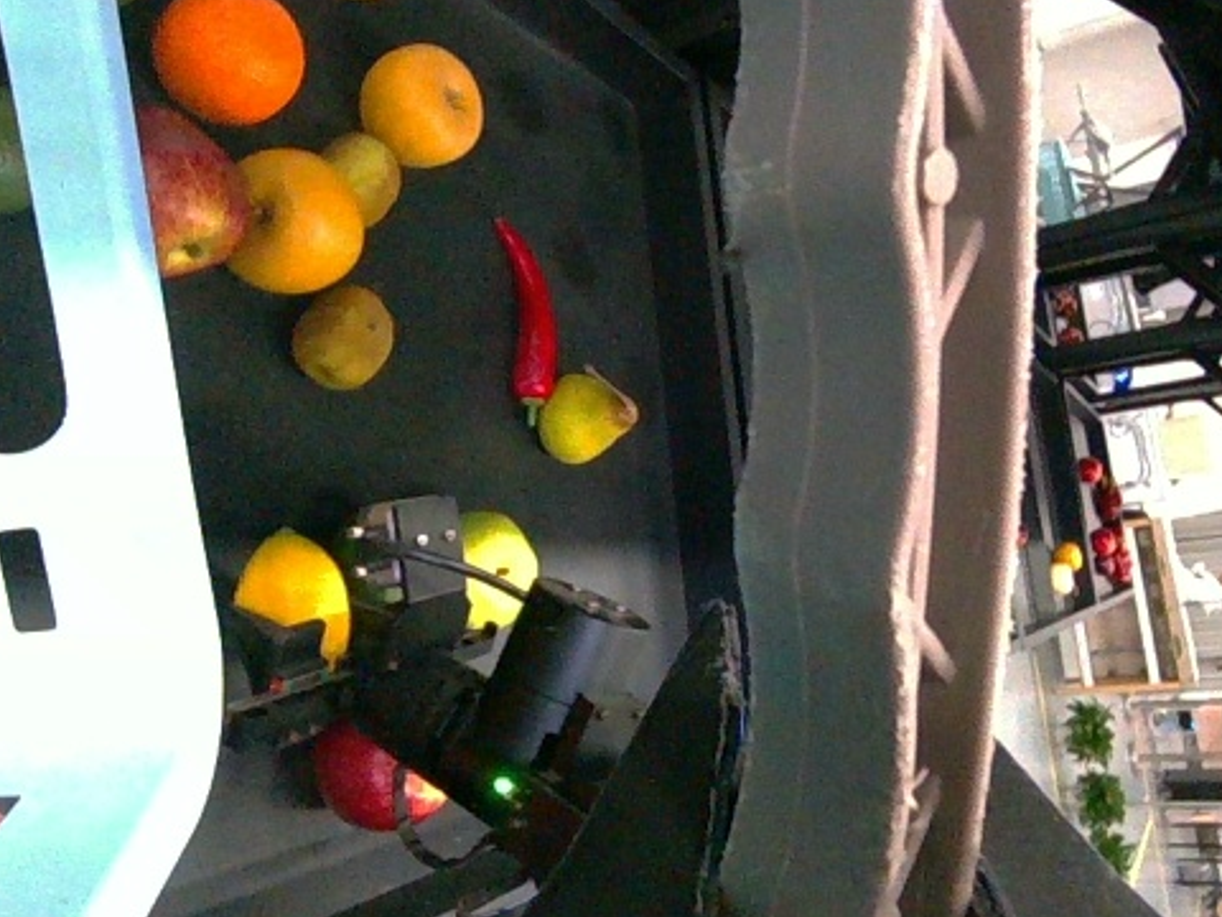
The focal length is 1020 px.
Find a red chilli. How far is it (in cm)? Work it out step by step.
Location: (525, 312)
Edges: (522, 238), (539, 400)
Size in pixels = √((539 − 522)² + (400 − 238)²) = 163 px
Real size ≈ 13.1 cm
Distance = focal length × real size ÷ size in pixels = 1020 × 13.1 ÷ 163 = 82.0 cm
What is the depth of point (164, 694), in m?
0.234
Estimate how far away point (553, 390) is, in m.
0.797
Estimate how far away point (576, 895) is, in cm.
6.3
